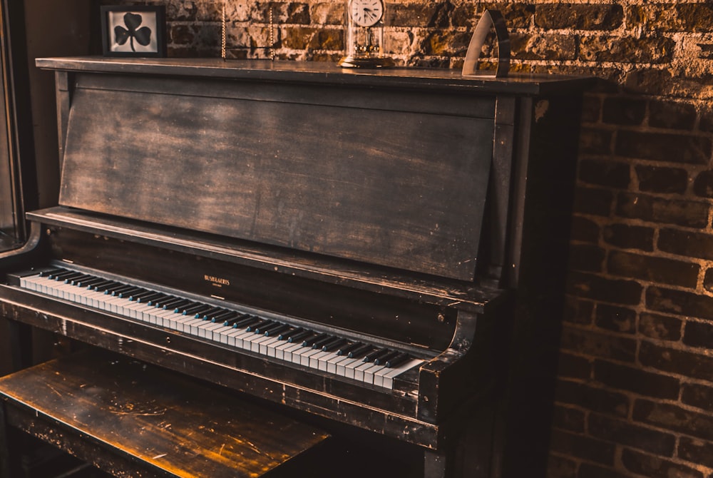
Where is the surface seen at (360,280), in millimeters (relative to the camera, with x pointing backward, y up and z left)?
(-1969, -110, -10)

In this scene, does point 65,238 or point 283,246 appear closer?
point 283,246

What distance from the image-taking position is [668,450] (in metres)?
2.27

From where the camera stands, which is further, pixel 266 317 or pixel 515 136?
pixel 266 317

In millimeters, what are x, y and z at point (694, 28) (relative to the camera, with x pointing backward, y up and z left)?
(-2051, 585, -941)

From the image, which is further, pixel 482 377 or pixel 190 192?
pixel 190 192

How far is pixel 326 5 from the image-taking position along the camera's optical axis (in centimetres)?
267

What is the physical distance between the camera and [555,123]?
79.4 inches

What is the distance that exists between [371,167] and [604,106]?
74 centimetres

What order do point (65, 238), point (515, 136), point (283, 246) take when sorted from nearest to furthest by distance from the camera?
point (515, 136), point (283, 246), point (65, 238)

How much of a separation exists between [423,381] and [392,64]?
1085 mm

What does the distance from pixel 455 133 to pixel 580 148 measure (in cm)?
54

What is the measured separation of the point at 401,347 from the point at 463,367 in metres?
0.24

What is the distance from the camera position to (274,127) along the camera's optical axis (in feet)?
7.36

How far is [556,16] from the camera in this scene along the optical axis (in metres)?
2.25

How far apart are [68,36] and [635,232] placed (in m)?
2.42

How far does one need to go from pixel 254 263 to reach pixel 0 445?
3.82 ft

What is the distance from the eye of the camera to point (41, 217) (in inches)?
104

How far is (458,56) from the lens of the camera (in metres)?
2.44

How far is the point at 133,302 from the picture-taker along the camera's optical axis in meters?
2.37

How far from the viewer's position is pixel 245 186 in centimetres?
229

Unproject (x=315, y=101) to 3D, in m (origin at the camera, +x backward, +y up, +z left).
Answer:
(-2.16, 0.40, 0.12)

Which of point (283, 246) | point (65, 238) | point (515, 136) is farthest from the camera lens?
point (65, 238)
